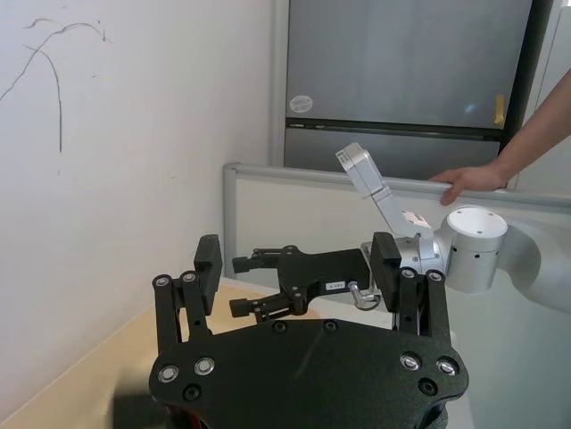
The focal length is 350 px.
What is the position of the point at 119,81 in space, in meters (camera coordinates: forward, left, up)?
(0.475, 0.227, 0.186)

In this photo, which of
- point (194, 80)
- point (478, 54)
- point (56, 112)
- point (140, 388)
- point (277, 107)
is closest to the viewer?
point (56, 112)

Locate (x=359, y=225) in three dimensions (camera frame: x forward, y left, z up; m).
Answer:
(0.702, -0.145, -0.014)

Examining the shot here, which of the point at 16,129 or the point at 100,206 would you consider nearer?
the point at 16,129

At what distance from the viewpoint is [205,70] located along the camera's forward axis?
2.179ft

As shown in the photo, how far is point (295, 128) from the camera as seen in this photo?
0.99 meters

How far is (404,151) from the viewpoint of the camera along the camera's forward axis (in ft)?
3.06

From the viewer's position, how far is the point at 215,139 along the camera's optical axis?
0.73 meters

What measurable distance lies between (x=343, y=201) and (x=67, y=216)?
0.47 meters

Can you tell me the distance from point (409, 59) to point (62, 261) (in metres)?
0.85

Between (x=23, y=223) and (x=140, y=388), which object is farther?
(x=140, y=388)

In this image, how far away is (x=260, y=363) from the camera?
0.10 meters

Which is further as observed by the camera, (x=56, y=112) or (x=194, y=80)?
(x=194, y=80)

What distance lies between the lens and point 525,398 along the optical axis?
69.1 cm

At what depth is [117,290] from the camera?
1.707 ft

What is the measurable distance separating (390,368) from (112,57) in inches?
20.19

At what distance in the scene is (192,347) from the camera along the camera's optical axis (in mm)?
108

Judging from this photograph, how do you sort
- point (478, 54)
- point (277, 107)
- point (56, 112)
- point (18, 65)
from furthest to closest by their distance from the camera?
point (277, 107) > point (478, 54) > point (56, 112) > point (18, 65)

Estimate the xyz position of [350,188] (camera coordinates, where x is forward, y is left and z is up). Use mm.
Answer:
(684, -124, 59)

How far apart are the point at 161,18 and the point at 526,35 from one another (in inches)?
31.64

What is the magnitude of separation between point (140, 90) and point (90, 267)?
262 millimetres

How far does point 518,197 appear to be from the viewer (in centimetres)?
59.7

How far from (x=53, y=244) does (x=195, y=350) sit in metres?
0.39
